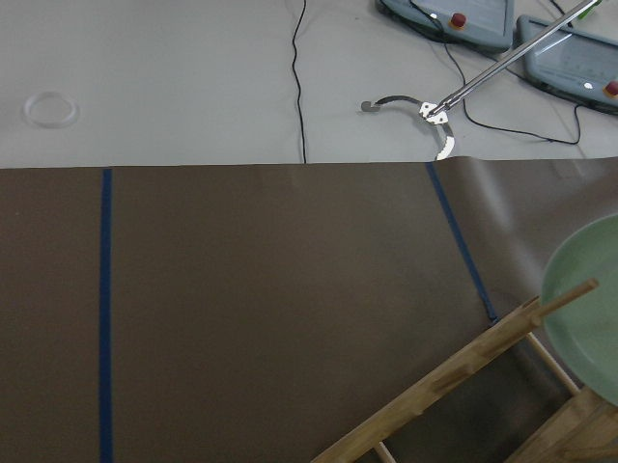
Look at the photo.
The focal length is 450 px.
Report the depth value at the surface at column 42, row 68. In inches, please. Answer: 27
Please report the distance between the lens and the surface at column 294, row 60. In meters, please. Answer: 0.80
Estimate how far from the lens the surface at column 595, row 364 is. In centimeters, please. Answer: 39
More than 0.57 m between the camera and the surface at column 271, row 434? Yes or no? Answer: No.
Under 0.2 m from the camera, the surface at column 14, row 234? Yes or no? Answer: No.
